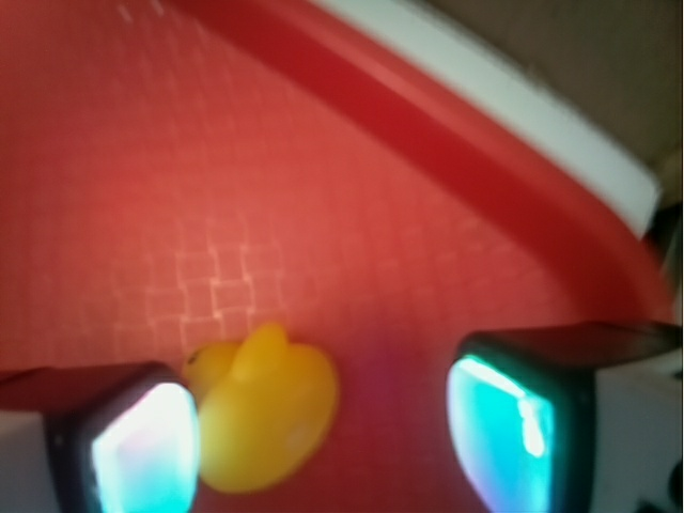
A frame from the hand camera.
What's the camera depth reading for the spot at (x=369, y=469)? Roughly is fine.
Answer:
Somewhere near 0.09 meters.
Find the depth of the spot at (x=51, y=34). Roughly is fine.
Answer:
It's 0.11 meters away.
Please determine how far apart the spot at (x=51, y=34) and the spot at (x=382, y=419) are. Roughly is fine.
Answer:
They're about 0.16 meters apart.
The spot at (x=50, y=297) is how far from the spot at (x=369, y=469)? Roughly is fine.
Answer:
They're about 0.10 meters apart.
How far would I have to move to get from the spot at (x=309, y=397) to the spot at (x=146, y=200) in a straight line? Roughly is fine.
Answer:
About 0.07 meters.
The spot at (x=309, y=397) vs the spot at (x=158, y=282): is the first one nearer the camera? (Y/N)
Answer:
Y
